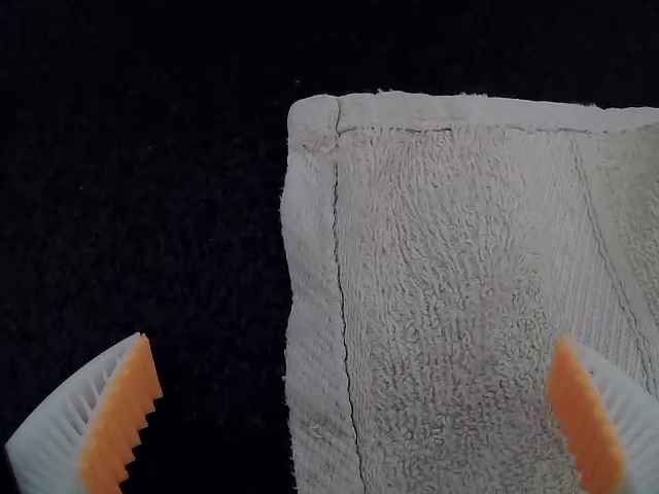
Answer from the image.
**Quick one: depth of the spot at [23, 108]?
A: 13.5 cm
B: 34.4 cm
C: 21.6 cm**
A

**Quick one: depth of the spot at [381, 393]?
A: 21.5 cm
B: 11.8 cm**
B

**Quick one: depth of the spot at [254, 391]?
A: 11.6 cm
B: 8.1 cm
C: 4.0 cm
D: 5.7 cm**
A

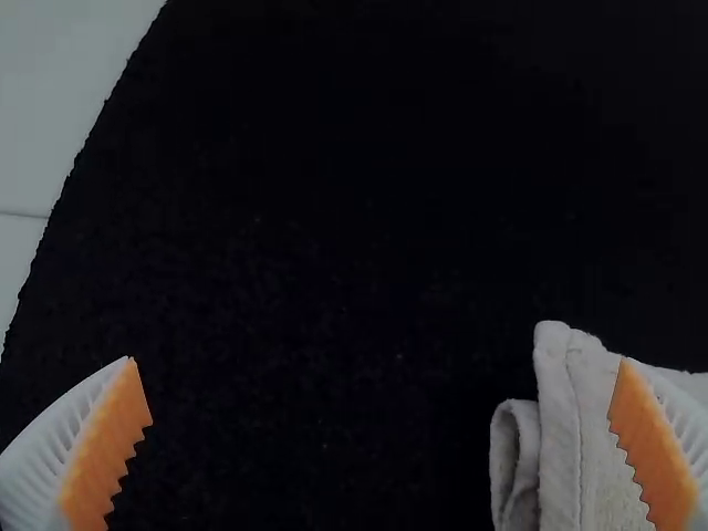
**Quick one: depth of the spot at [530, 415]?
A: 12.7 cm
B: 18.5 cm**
B

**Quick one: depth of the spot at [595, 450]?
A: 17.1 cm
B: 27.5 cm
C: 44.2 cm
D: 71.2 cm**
A

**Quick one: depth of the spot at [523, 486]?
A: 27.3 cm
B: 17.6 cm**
B

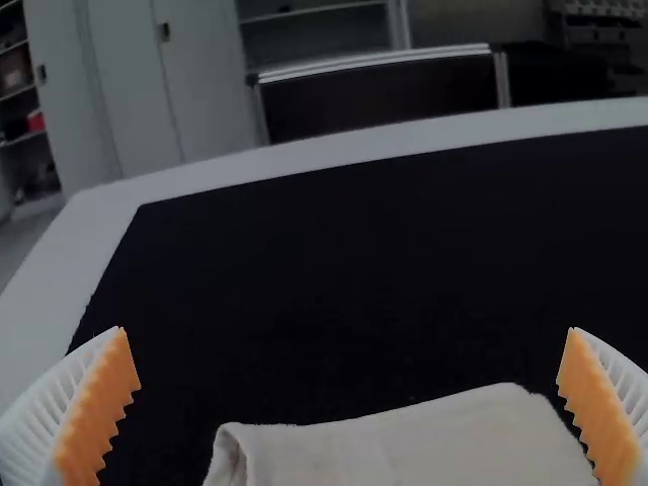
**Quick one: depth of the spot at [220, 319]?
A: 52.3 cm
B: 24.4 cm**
A

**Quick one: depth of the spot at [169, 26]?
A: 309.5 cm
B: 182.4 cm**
A

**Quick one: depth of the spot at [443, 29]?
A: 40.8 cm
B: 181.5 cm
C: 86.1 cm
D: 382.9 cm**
D

